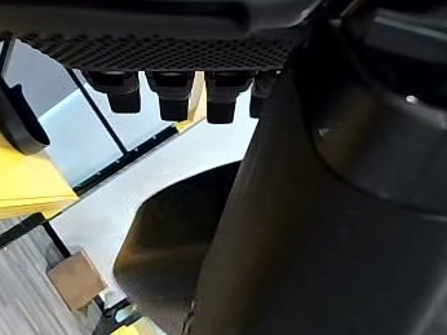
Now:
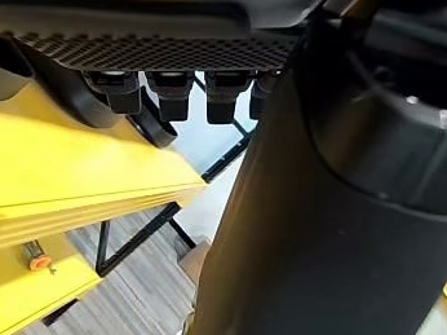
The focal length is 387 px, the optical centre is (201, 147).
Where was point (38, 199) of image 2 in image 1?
out of view
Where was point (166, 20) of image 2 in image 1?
on the gripper
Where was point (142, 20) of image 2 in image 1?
on the gripper
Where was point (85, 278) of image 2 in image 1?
out of view
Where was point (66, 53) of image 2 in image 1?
on the gripper
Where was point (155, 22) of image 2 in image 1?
on the gripper
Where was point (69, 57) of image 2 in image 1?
on the gripper
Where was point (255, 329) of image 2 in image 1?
on the gripper
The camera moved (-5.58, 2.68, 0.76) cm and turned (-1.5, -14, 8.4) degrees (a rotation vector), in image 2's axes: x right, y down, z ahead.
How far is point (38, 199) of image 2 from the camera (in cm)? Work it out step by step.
In image 1: out of view, so can't triangulate
Estimated depth ≈ 30.9 cm
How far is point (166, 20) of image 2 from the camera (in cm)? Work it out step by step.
In image 1: it moves with the camera, so can't triangulate
Estimated depth ≈ 6.1 cm
